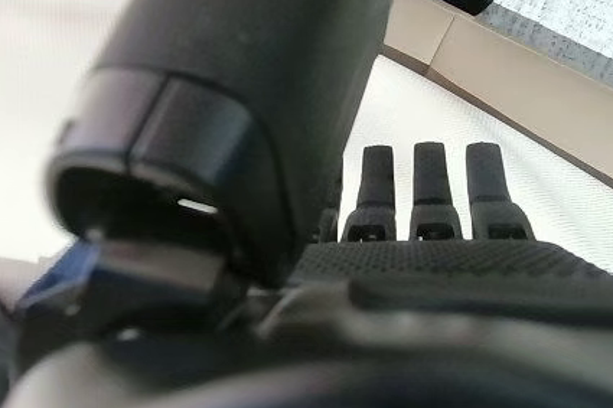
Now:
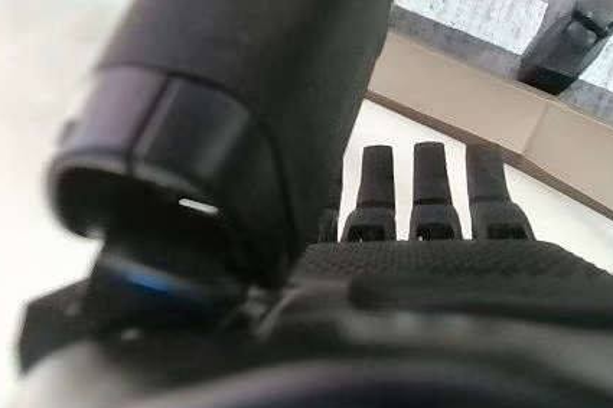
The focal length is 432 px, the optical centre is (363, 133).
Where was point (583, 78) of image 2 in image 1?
[498, 2]
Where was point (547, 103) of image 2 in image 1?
[454, 13]
